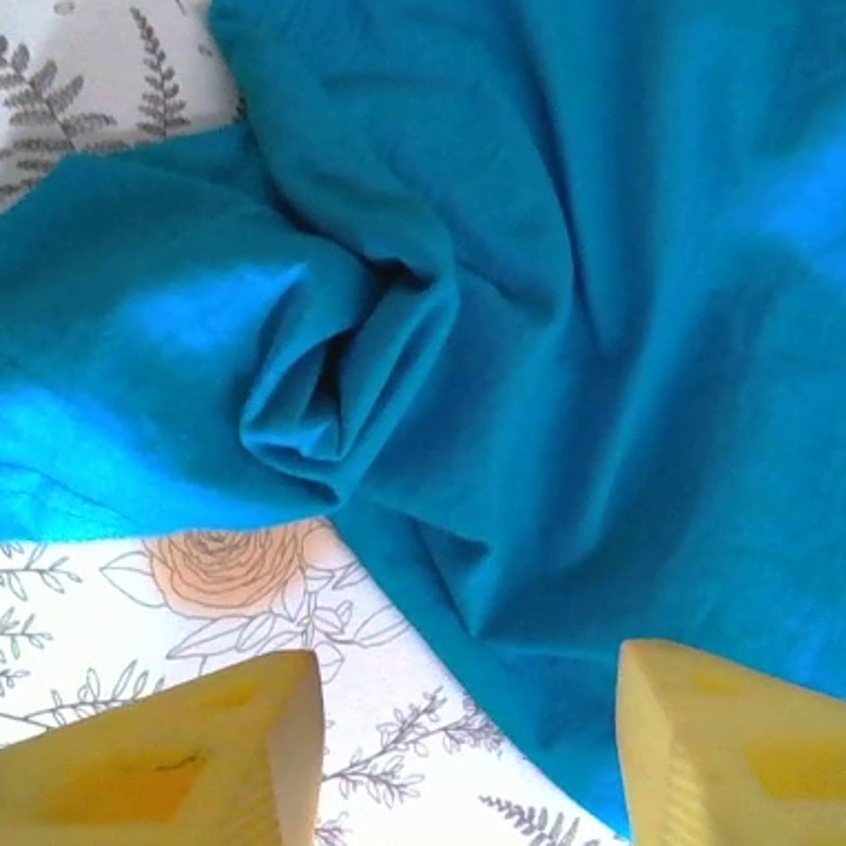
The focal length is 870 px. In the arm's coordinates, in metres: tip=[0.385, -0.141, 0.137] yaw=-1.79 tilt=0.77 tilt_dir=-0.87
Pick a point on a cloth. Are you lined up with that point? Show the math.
Cloth: pixel (685, 293)
Spot straight below the gripper: (204, 586)
Gap right in the image ≈ 0.124 m
Gap up in the image ≈ 0.075 m
Image right, in the arm's axes = (cos(yaw), sin(yaw)) = (cos(-1.79), sin(-1.79)) = (-0.217, -0.976)
Image up, in the arm's axes = (-sin(yaw), cos(yaw)) = (0.976, -0.217)
Move = gap right × image right + gap up × image up = 0.124 × (-0.217, -0.976) + 0.075 × (0.976, -0.217) = (0.046, -0.137) m
Target = tip + move = (0.385, -0.141) + (0.046, -0.137) = (0.431, -0.278) m
Distance to move = √(0.046² + (-0.137)²) = 0.145 m
Lined up (within 0.02 m)? 0.145 ≥ 0.02, so no
